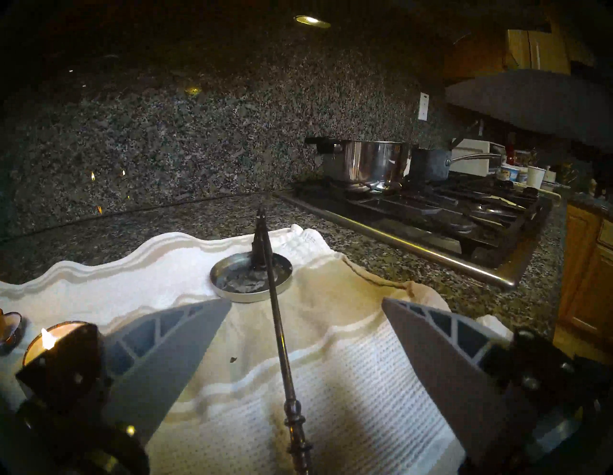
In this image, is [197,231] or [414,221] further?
[197,231]

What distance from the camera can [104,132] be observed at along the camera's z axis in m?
0.380

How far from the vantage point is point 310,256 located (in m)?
0.276

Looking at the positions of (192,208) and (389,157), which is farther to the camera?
(192,208)

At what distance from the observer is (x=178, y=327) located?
3.01 inches

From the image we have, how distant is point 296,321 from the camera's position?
181 millimetres

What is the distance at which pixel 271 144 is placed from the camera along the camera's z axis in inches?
23.50

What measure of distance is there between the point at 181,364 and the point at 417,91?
1128 mm

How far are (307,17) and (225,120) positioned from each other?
14.18 inches

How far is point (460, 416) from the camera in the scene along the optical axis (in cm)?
5.6

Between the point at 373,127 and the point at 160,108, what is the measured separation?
657 mm

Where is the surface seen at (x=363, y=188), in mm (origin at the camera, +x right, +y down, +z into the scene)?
(119, -99, 469)

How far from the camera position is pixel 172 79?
0.420 meters

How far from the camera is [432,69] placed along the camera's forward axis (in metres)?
0.879

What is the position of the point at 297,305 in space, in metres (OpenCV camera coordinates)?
(-0.006, 0.059, 0.199)

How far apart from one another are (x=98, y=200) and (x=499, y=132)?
2.354m

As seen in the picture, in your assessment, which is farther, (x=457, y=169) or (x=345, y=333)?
(x=457, y=169)
